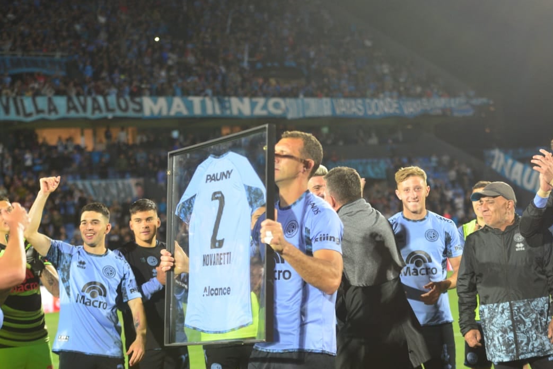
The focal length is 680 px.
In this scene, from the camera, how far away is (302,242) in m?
3.57

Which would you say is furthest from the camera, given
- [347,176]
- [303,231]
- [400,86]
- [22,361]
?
[400,86]

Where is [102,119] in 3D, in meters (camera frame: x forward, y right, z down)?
(26.74, -6.84, -2.55)

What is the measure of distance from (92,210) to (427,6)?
111ft

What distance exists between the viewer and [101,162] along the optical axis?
2522 centimetres

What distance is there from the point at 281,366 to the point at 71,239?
18876mm

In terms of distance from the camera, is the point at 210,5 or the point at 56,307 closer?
the point at 56,307

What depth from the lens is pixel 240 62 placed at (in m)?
31.5

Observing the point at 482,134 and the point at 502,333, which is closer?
the point at 502,333

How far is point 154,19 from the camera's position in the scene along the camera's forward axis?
106 ft

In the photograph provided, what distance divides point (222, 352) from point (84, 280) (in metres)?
1.24

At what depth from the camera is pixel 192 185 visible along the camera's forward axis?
3872 millimetres

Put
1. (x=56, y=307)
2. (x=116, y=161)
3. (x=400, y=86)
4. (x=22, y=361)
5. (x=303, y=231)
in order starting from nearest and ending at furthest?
(x=303, y=231)
(x=22, y=361)
(x=56, y=307)
(x=116, y=161)
(x=400, y=86)

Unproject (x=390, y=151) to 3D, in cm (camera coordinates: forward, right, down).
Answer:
(3142, 530, -154)

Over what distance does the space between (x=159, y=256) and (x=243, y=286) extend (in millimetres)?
2898

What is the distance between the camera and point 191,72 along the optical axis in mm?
29954

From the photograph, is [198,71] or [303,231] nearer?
[303,231]

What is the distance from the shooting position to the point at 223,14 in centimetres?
3398

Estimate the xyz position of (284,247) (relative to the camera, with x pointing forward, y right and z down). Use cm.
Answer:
(318, 4, 30)

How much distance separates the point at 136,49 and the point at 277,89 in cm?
647

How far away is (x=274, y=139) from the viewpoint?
3.20 m

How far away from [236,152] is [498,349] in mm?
2706

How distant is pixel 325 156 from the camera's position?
29.8 metres
